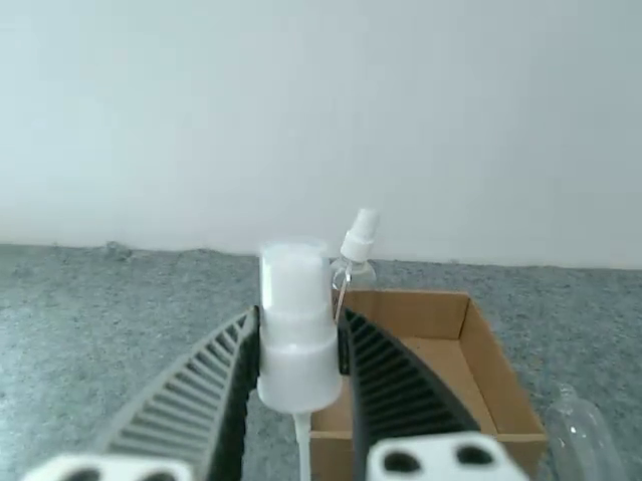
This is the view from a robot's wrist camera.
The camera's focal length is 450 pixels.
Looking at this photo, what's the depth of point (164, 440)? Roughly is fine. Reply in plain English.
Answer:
0.08 m or so.
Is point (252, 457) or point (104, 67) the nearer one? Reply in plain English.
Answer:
The closer one is point (252, 457).
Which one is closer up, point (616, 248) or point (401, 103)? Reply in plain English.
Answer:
Point (401, 103), it seems.
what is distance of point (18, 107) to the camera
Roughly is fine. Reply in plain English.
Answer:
I'd estimate 0.48 m.
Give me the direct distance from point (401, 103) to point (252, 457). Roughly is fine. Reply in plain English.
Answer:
That's roughly 0.37 m.
